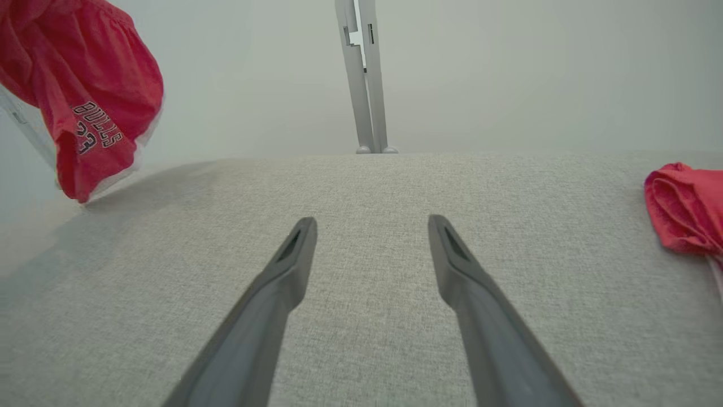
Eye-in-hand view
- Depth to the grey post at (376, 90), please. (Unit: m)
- 0.624 m
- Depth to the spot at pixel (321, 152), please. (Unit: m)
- 0.761 m
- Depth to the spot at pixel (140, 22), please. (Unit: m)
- 0.656 m
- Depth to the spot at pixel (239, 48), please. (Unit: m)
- 0.644 m
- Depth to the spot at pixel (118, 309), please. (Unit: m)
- 0.208 m
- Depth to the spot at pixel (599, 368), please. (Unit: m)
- 0.134 m
